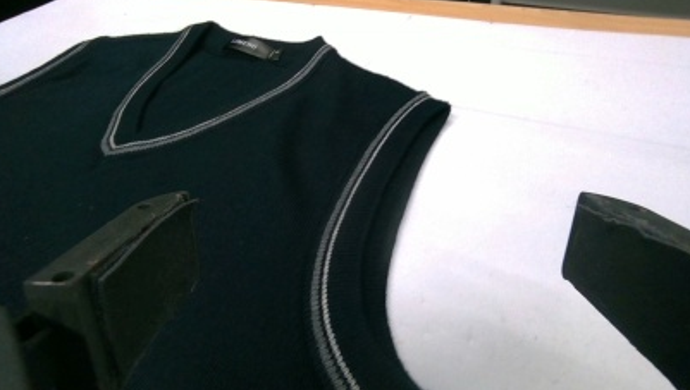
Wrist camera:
For this image, determine the depth of point column 491, row 191. Tell me briefly.
Maybe 206 millimeters.

Point column 468, row 268 is how far from point column 109, row 155? Tell me briefly.
roughly 241 millimeters

If I'm looking through this camera, how far away is point column 109, row 155? Tell me briefly.
It's roughly 254 millimeters from the lens.

